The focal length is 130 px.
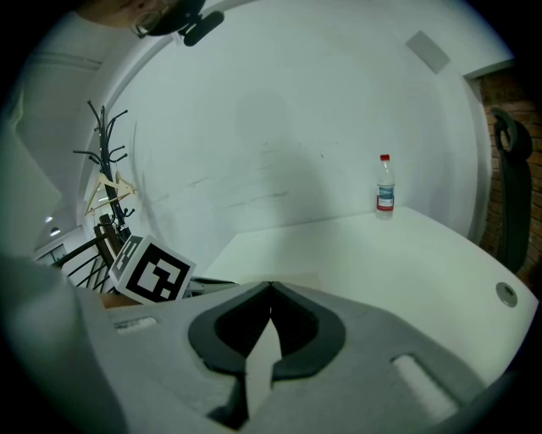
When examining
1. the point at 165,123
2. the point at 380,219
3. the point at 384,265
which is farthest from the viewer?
the point at 165,123

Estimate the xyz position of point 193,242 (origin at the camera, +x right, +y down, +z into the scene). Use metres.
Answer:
(-0.468, 0.156, 0.696)

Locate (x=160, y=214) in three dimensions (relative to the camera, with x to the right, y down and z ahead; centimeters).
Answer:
(-72.7, -0.9, 68.8)

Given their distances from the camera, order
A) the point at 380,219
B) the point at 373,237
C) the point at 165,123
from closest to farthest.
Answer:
1. the point at 373,237
2. the point at 380,219
3. the point at 165,123

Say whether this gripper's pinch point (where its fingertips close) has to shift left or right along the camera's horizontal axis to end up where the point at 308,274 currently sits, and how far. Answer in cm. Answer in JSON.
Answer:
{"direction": "right", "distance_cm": 9.7}

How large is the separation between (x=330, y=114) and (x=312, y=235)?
0.468 m

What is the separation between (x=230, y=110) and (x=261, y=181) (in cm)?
34.1

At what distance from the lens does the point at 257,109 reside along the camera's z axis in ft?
1.396

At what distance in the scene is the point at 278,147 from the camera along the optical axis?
0.466 metres

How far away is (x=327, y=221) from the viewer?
0.500 meters

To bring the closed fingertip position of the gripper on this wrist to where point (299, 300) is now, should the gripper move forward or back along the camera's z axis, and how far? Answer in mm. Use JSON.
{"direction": "back", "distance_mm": 36}

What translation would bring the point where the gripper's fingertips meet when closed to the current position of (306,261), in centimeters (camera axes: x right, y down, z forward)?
(10.3, 6.8, 21.9)

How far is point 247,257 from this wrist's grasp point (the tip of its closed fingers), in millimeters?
321

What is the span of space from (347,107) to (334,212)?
0.432m

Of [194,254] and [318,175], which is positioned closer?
[318,175]

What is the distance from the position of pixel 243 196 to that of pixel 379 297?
0.554 meters

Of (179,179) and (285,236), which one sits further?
(179,179)

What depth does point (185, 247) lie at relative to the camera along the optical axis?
0.730 m

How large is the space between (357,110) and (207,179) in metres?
0.714

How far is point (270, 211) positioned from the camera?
1.809 feet

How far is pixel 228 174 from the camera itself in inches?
20.95

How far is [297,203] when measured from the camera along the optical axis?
52.0 centimetres

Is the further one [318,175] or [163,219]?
[163,219]

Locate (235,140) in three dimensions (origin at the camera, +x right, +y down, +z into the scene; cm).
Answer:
(-15.1, -31.8, 48.0)

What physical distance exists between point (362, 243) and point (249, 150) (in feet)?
1.715

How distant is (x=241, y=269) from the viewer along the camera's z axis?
35.6 cm

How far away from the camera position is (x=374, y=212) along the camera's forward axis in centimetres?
45.8
